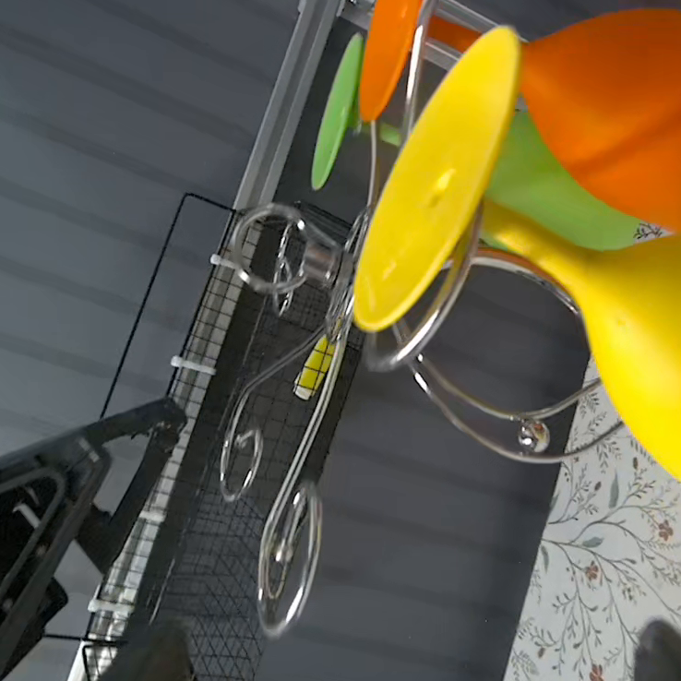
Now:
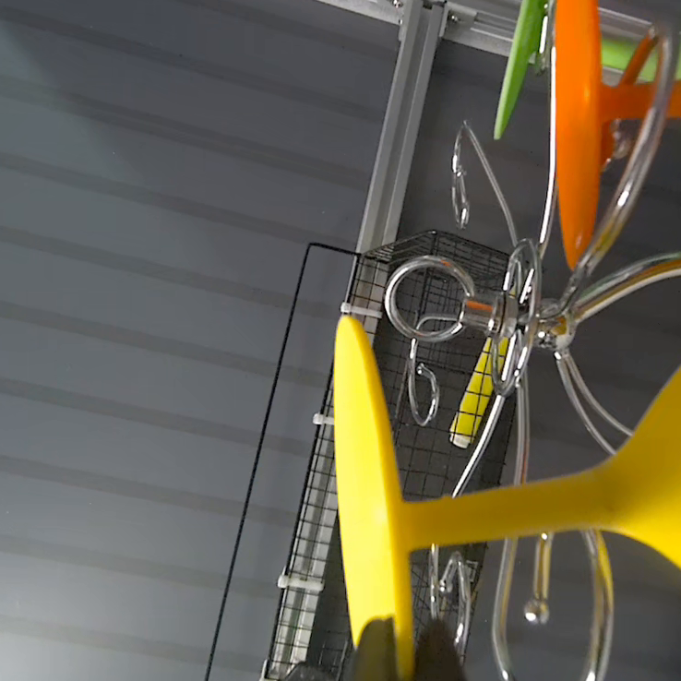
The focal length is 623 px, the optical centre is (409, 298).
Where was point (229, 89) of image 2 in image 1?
[119, 24]
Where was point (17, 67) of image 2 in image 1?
out of view
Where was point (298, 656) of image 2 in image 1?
[133, 580]
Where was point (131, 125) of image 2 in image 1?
[9, 43]
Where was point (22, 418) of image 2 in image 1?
out of view
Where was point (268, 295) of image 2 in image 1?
[138, 236]
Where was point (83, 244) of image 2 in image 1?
out of view
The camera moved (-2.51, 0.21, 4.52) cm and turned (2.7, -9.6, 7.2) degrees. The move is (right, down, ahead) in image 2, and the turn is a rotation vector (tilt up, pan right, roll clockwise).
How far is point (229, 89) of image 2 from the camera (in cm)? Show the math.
In image 1: (119, 24)
Lens distortion: small, but non-square pixels can throw off triangulation
Depth by eye: about 55.8 cm
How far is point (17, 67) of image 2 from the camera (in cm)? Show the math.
In image 1: out of view, so can't triangulate
Depth by eye: about 53.5 cm
